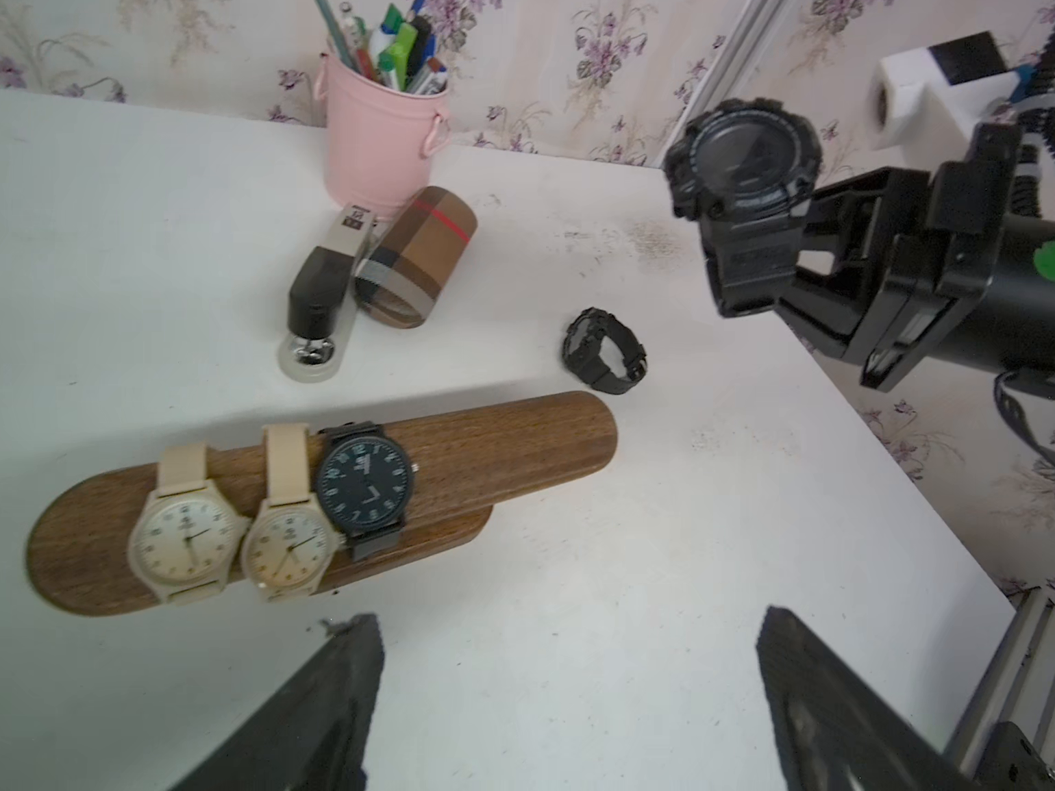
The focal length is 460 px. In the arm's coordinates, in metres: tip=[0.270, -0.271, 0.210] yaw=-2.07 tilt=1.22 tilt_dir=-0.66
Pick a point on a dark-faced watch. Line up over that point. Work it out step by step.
Dark-faced watch: at (364, 484)
Where the gripper would land: (419, 737)
Gap right in the picture: about -0.055 m
Gap up in the picture: about 0.075 m
Picture right, in the arm's axes = (cos(yaw), sin(yaw)) = (cos(-2.07), sin(-2.07)) = (-0.479, -0.878)
Picture up, in the arm's axes = (-sin(yaw), cos(yaw)) = (0.878, -0.479)
Move = gap right * picture right + gap up * picture up = -0.055 * (-0.479, -0.878) + 0.075 * (0.878, -0.479) = (0.092, 0.012) m
Target = tip + move = (0.270, -0.271) + (0.092, 0.012) = (0.362, -0.259) m
Distance to move = sqrt(0.092^2 + 0.012^2) = 0.093 m
Lined up before the move (within 0.02 m)? 0.093 >= 0.02, so no
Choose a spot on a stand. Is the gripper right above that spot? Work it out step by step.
Stand: at (494, 440)
Where the gripper would land: (419, 737)
Gap right in the picture: about 0.001 m
Gap up in the picture: about 0.115 m
Picture right, in the arm's axes = (cos(yaw), sin(yaw)) = (cos(-2.07), sin(-2.07)) = (-0.479, -0.878)
Picture up, in the arm's axes = (-sin(yaw), cos(yaw)) = (0.878, -0.479)
Move = gap right * picture right + gap up * picture up = 0.001 * (-0.479, -0.878) + 0.115 * (0.878, -0.479) = (0.100, -0.056) m
Target = tip + move = (0.270, -0.271) + (0.100, -0.056) = (0.370, -0.327) m
Distance to move = sqrt(0.100^2 + (-0.056)^2) = 0.115 m
Lined up (within 0.02 m)? 0.115 >= 0.02, so no
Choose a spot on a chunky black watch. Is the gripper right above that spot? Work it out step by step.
Chunky black watch: at (744, 159)
Where the gripper would land: (419, 737)
Gap right in the picture: about 0.044 m
Gap up in the picture: about 0.136 m
Picture right, in the arm's axes = (cos(yaw), sin(yaw)) = (cos(-2.07), sin(-2.07)) = (-0.479, -0.878)
Picture up, in the arm's axes = (-sin(yaw), cos(yaw)) = (0.878, -0.479)
Move = gap right * picture right + gap up * picture up = 0.044 * (-0.479, -0.878) + 0.136 * (0.878, -0.479) = (0.098, -0.104) m
Target = tip + move = (0.270, -0.271) + (0.098, -0.104) = (0.368, -0.375) m
Distance to move = sqrt(0.098^2 + (-0.104)^2) = 0.143 m
Lined up (within 0.02 m)? 0.143 >= 0.02, so no
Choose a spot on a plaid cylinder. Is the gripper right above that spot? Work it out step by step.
Plaid cylinder: at (415, 261)
Where the gripper would land: (419, 737)
Gap right in the picture: about -0.070 m
Gap up in the picture: about 0.282 m
Picture right, in the arm's axes = (cos(yaw), sin(yaw)) = (cos(-2.07), sin(-2.07)) = (-0.479, -0.878)
Picture up, in the arm's axes = (-sin(yaw), cos(yaw)) = (0.878, -0.479)
Move = gap right * picture right + gap up * picture up = -0.070 * (-0.479, -0.878) + 0.282 * (0.878, -0.479) = (0.281, -0.074) m
Target = tip + move = (0.270, -0.271) + (0.281, -0.074) = (0.551, -0.345) m
Distance to move = sqrt(0.281^2 + (-0.074)^2) = 0.291 m
Lined up (within 0.02 m)? 0.291 >= 0.02, so no
